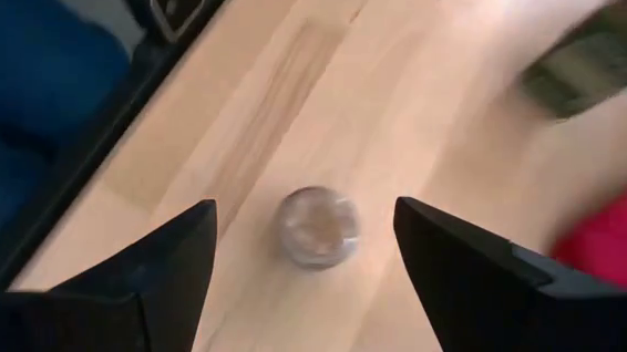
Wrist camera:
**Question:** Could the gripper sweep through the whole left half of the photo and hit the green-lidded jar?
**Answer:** No

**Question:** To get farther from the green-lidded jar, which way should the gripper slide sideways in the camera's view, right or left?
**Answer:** Left

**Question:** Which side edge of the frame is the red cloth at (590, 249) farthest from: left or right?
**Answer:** Left

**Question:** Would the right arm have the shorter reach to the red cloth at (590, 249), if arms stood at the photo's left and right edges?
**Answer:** Yes

